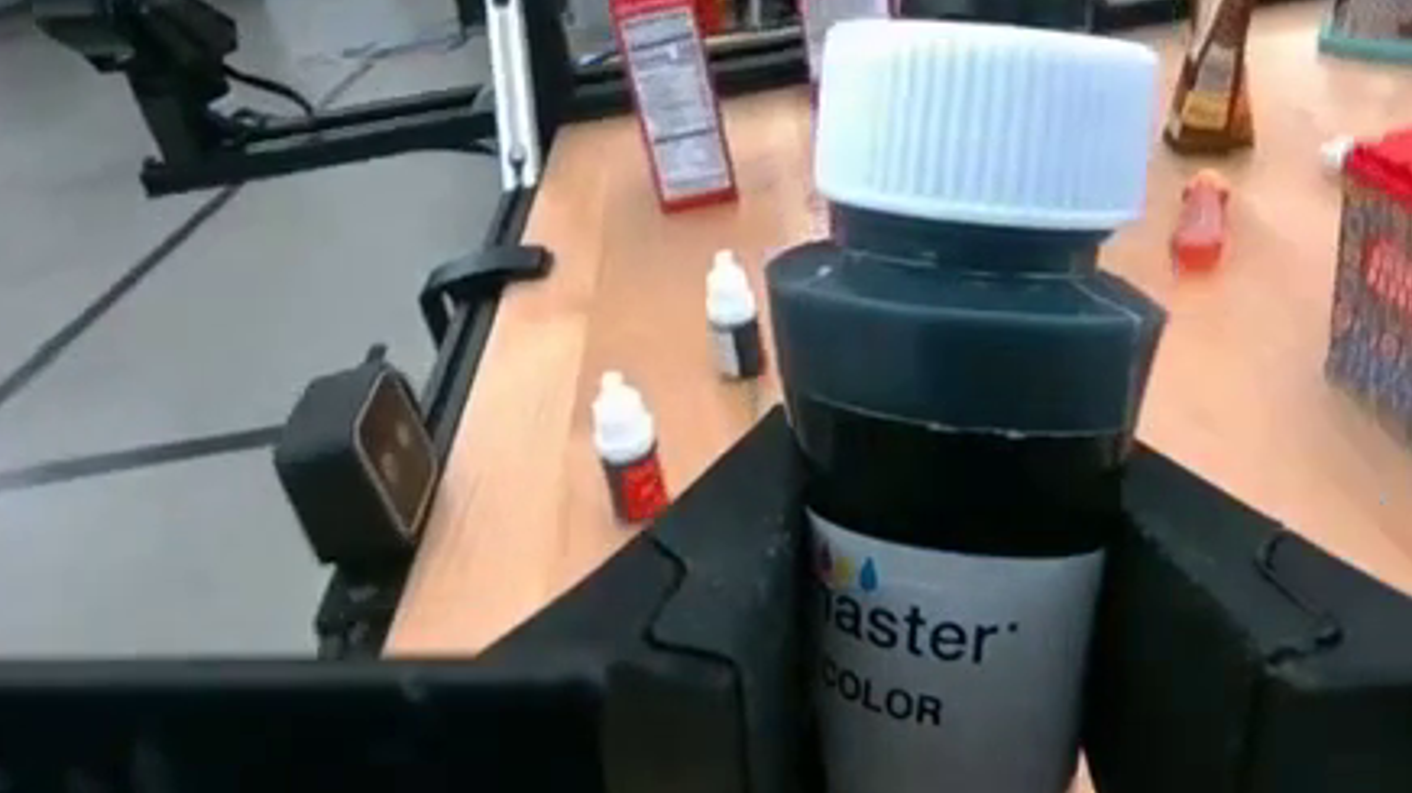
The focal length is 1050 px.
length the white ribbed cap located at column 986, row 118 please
0.025 metres.

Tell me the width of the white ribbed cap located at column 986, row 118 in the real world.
0.014 metres.

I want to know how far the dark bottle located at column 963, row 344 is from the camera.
0.073 metres.

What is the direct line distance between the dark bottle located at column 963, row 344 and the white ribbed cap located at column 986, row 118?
0.016 metres.

